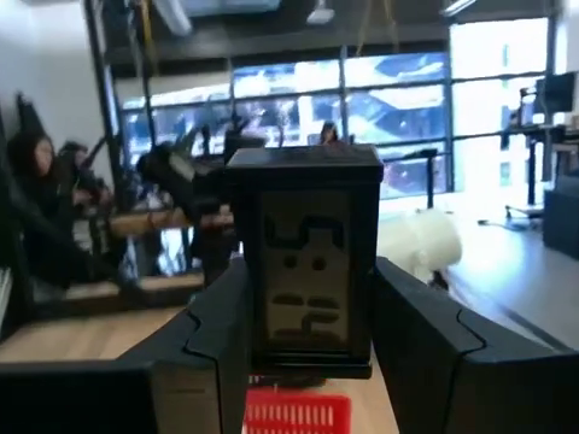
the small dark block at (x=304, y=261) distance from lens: 9.5cm.
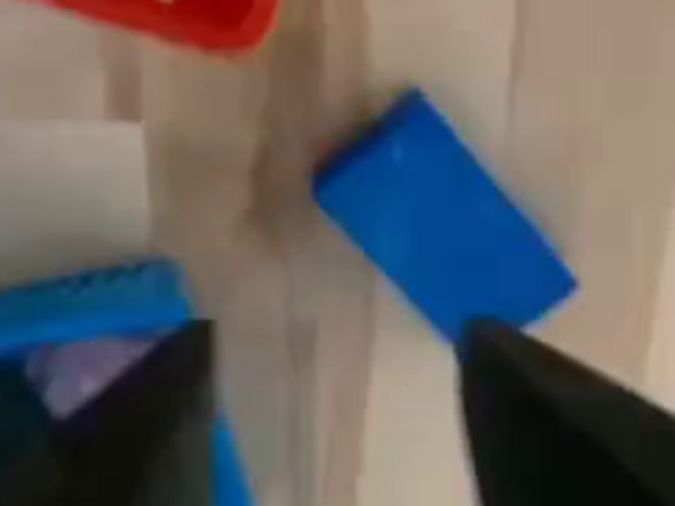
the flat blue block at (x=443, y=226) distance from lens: 22.5cm.
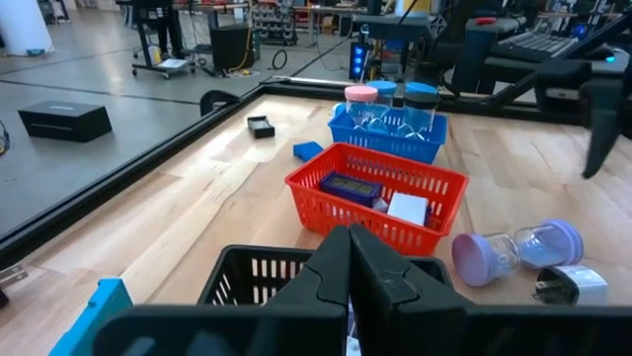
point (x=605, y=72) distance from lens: 27.9cm.
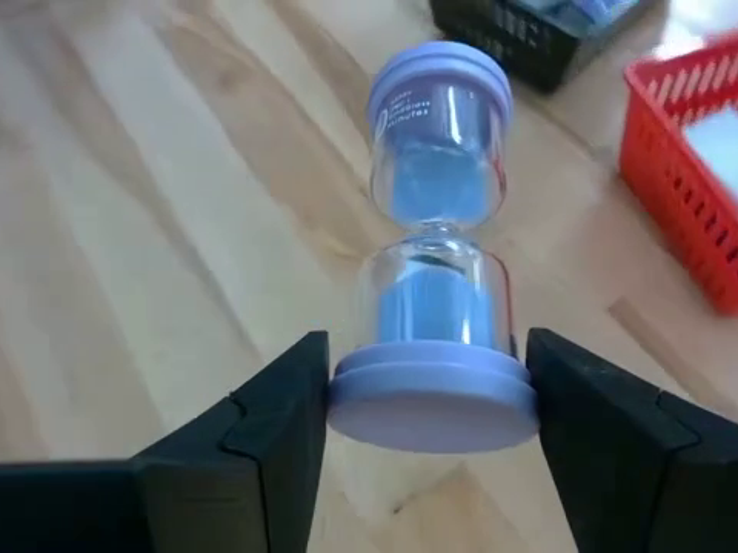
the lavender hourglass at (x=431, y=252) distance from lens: 10.2cm.
